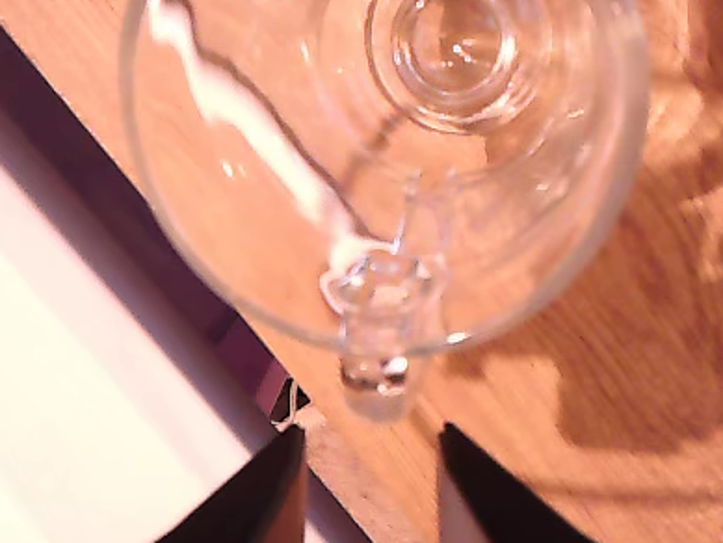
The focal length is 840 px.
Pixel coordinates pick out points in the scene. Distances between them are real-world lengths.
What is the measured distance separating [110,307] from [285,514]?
0.519 feet

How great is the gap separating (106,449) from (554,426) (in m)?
0.14

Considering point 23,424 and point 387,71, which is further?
point 23,424

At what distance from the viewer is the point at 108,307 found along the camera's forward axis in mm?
250

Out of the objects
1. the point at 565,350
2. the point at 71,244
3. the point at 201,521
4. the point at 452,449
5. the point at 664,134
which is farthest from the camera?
the point at 71,244

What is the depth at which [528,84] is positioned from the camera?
0.20 m

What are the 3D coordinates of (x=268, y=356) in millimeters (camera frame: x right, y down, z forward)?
(-28, 26, 256)

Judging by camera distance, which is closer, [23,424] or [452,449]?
[452,449]

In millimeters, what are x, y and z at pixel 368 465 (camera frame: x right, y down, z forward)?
(2, 57, 248)

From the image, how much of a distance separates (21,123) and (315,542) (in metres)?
0.15

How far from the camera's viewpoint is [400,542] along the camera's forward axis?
25.7cm

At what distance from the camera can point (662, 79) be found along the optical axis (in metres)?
0.20

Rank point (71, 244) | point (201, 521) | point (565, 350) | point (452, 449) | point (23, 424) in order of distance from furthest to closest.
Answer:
point (23, 424) > point (71, 244) > point (565, 350) > point (452, 449) > point (201, 521)

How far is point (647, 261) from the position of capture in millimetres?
212

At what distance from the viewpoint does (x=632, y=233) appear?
0.691 ft

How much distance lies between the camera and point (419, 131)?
210 mm

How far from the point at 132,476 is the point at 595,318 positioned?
0.492ft

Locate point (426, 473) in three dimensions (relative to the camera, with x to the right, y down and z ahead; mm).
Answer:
(19, 58, 245)

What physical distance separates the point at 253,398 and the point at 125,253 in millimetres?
60

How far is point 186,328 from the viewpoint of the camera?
0.845 feet

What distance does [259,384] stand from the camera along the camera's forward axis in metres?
0.26

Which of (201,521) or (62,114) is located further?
(62,114)

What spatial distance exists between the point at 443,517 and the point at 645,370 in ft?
0.39
